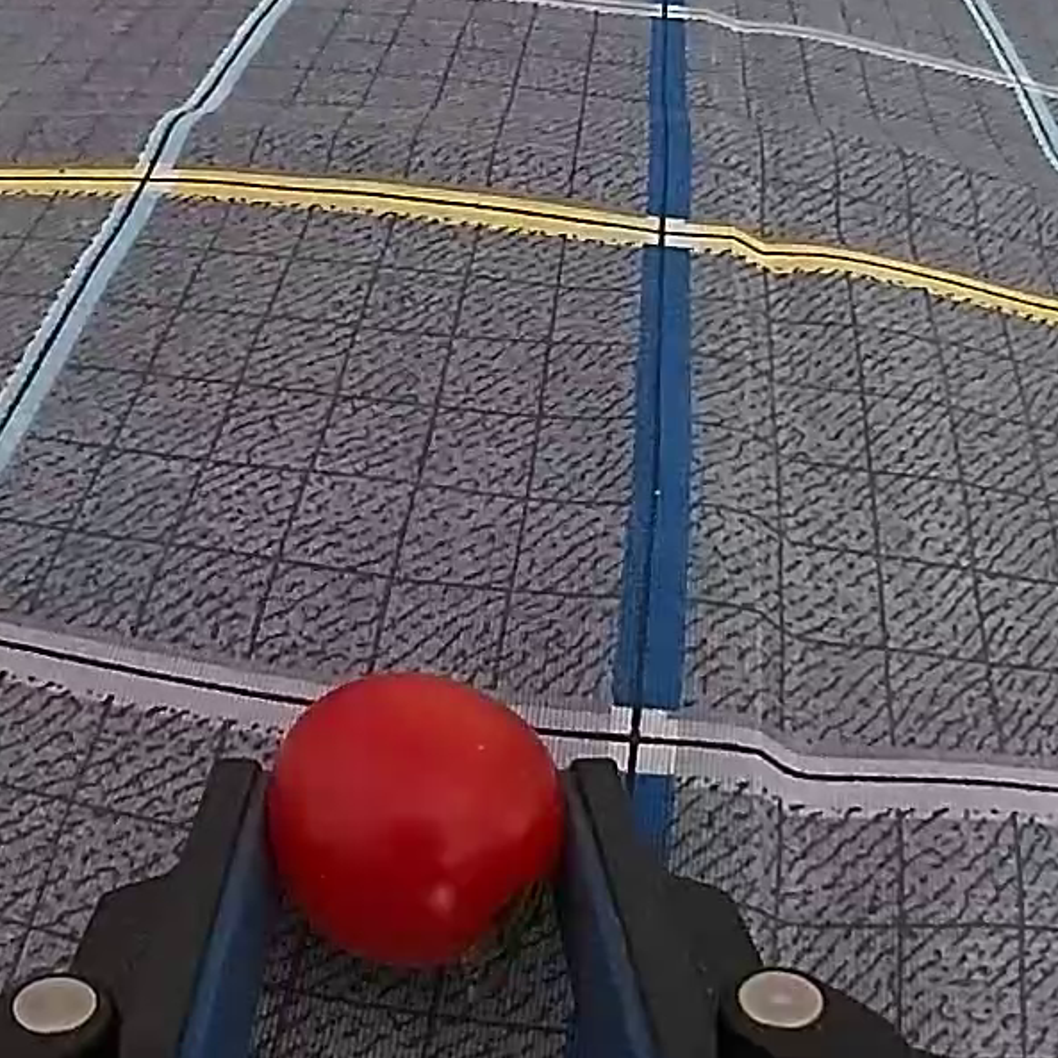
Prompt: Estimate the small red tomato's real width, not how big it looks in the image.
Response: 1.2 in

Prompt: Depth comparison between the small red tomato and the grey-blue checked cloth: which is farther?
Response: the grey-blue checked cloth

